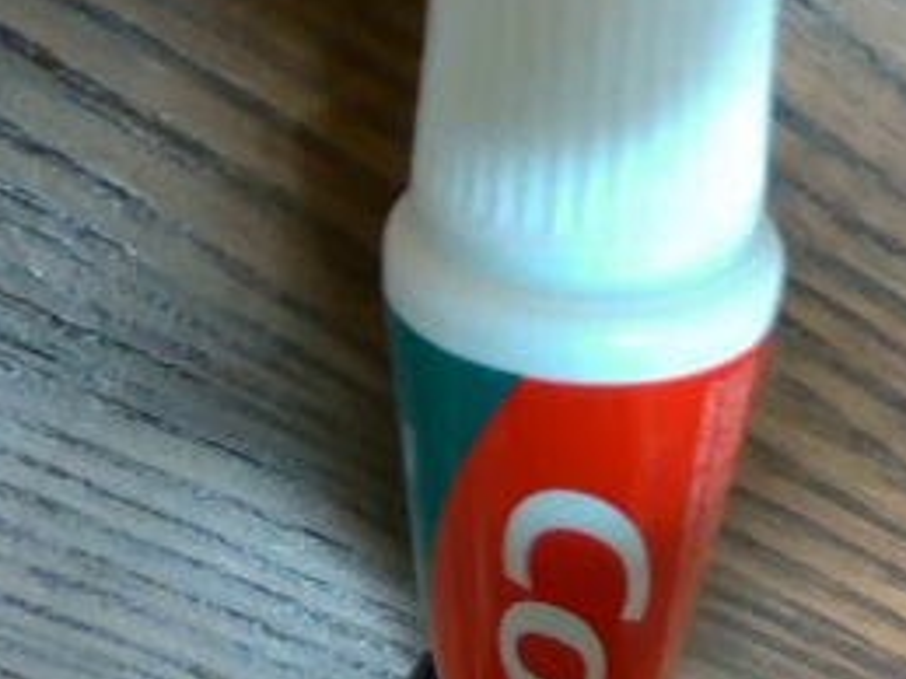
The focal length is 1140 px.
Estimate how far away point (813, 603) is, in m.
0.095
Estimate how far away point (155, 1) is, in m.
0.069
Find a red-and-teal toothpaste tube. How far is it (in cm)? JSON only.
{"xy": [585, 253], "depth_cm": 6.1}
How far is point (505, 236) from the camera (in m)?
0.062
